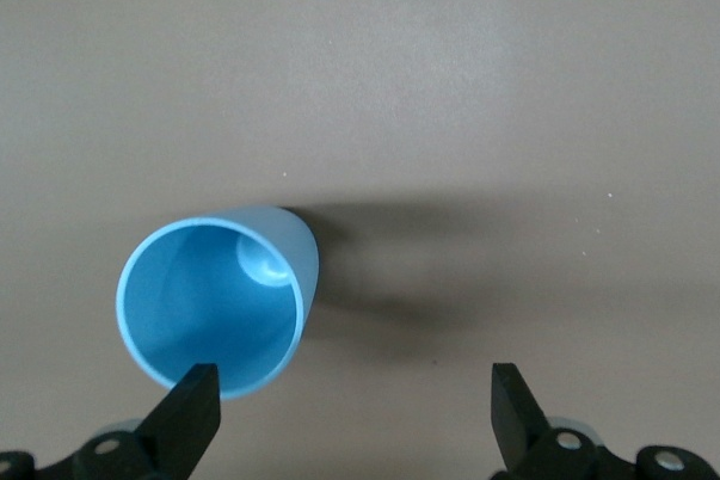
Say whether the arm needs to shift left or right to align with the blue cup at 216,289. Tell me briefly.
Left, no doubt.
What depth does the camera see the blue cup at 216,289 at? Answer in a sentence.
It's 10.7 inches away.
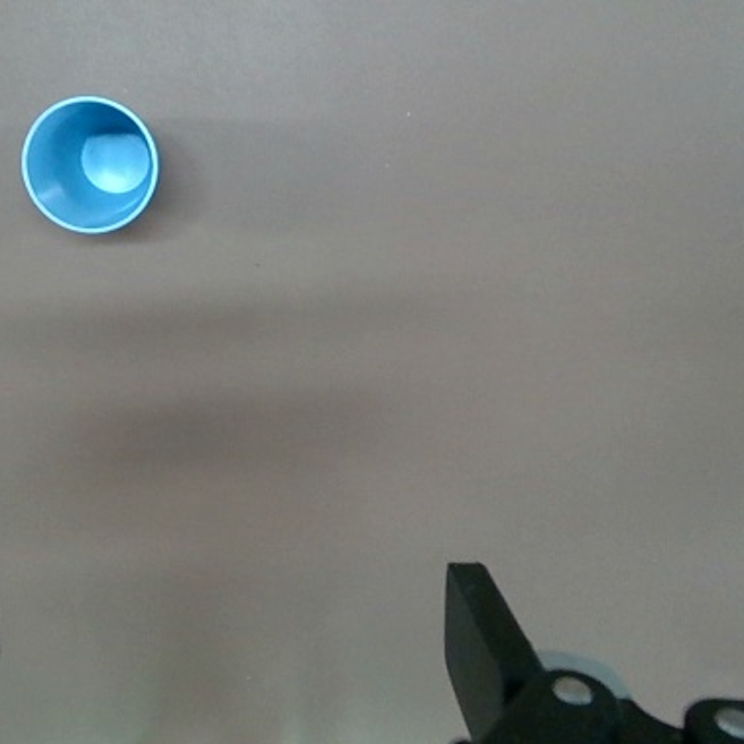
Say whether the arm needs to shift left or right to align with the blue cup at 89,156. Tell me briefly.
Left, no doubt.
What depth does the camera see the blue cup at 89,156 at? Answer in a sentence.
It's 21.2 inches away.
